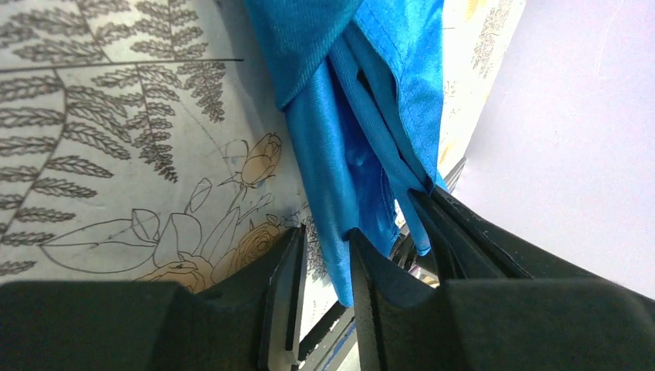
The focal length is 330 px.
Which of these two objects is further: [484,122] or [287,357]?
[484,122]

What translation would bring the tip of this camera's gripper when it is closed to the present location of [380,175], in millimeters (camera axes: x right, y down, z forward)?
(29, -26, 23)

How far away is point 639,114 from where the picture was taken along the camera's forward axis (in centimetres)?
54.7

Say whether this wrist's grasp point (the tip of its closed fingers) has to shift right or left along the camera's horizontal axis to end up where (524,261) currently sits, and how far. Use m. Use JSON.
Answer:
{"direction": "right", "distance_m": 0.082}

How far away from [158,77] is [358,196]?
0.348 ft

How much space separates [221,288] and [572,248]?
80.1 cm

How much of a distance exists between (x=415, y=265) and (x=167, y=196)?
43.6cm

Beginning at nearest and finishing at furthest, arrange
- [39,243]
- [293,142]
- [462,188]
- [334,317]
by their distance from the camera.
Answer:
[39,243], [293,142], [334,317], [462,188]

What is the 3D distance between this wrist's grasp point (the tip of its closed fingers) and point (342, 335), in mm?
235

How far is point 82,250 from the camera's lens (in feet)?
0.225

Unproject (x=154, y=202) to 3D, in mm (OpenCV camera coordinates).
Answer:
(-42, 3, 80)

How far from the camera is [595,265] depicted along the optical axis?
667 mm

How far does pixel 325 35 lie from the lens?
0.079 meters

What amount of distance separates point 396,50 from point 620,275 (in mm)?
802

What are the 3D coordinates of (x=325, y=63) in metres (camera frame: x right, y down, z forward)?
(-0.001, -0.037, 0.098)

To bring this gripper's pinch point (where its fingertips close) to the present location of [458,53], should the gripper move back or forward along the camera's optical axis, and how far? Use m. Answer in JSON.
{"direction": "forward", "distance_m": 0.131}

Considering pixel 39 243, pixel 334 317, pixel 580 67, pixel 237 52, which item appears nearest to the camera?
pixel 39 243

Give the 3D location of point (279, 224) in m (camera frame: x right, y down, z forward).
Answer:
(-0.020, 0.014, 0.136)

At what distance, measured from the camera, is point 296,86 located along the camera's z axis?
0.283 ft

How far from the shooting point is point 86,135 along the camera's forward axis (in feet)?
0.198

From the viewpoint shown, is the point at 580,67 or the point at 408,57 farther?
the point at 580,67

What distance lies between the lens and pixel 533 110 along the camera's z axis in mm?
626

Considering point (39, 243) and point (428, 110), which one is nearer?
point (39, 243)

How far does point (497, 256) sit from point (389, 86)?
0.282 feet

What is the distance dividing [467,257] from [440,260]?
2.5 centimetres

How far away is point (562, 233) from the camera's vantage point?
2.216ft

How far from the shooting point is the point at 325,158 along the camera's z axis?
4.35 inches
